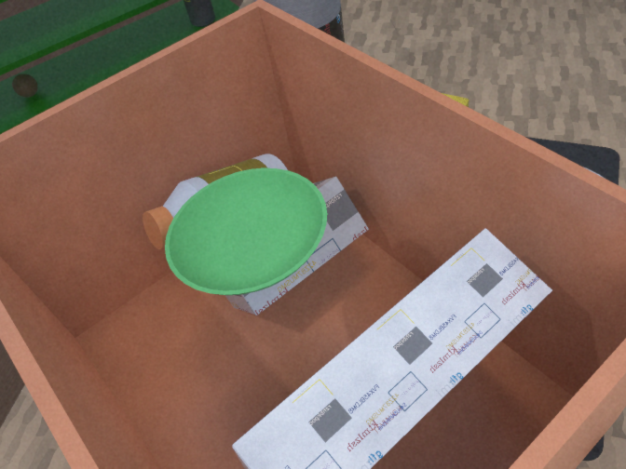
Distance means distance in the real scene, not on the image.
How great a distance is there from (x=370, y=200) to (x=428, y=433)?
212mm

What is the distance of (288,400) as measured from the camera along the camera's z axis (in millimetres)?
310

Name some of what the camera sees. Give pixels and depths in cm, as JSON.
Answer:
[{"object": "bowl", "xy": [246, 232], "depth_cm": 41.7}]

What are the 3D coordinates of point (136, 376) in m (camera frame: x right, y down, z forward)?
(-0.160, 0.129, 0.526)

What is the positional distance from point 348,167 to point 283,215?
13.6 cm

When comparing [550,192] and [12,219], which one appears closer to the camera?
[550,192]

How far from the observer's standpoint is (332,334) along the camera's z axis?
525mm

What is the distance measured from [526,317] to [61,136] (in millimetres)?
385

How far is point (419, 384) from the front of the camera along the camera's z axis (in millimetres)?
317

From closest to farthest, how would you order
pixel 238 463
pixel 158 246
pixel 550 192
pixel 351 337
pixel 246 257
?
pixel 550 192
pixel 246 257
pixel 158 246
pixel 238 463
pixel 351 337

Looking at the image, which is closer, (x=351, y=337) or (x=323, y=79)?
(x=323, y=79)

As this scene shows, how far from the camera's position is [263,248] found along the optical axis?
0.40 meters

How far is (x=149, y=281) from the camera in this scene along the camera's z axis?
58.7 cm

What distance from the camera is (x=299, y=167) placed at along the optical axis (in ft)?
2.05

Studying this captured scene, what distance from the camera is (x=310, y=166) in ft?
1.97

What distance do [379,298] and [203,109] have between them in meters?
0.24

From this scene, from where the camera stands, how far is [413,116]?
1.340ft

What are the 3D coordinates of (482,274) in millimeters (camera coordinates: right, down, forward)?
(105, 25, 350)
